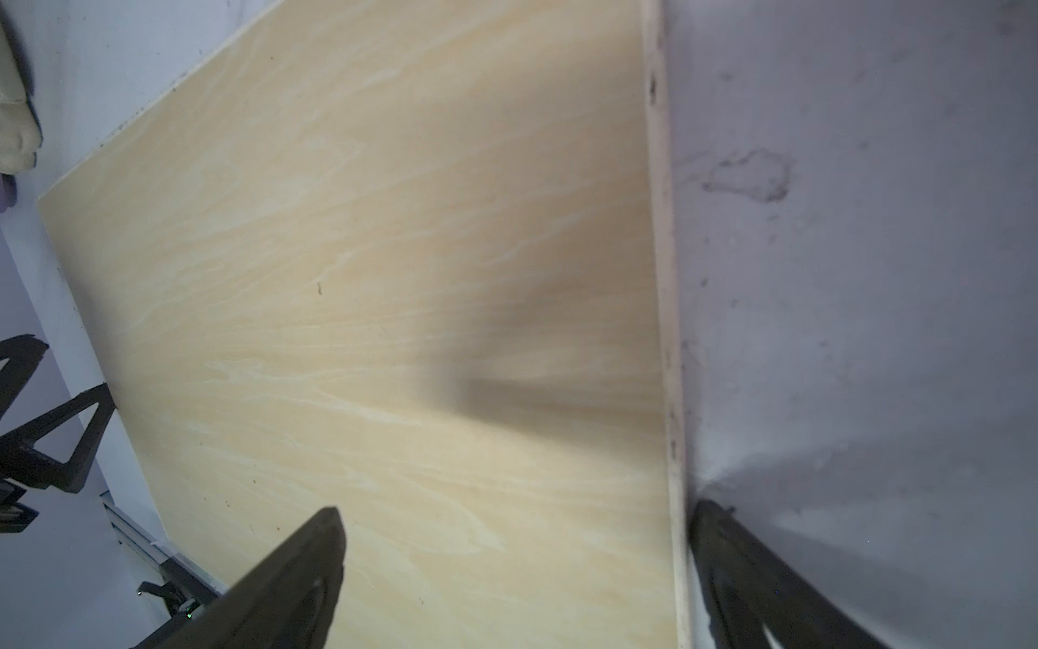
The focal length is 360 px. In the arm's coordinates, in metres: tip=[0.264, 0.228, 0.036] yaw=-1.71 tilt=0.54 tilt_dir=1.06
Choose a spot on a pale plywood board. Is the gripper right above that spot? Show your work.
Pale plywood board: pixel (354, 242)
Going straight down, the gripper lands at: (547, 475)
Offset right in the image ~ -0.071 m
Offset up in the image ~ 0.063 m
Image right, in the arm's axes = (cos(yaw), sin(yaw)) = (cos(-1.71), sin(-1.71)) = (-0.139, -0.990)
Image up, in the arm's axes = (-sin(yaw), cos(yaw)) = (0.990, -0.139)
Move = offset right * image right + offset up * image up = -0.071 * (-0.139, -0.990) + 0.063 * (0.990, -0.139) = (0.072, 0.062) m
Goal = tip + move = (0.264, 0.228) + (0.072, 0.062) = (0.336, 0.290) m
Distance to move = sqrt(0.072**2 + 0.062**2) = 0.095 m
Lined up (within 0.02 m)? 0.095 >= 0.02, so no
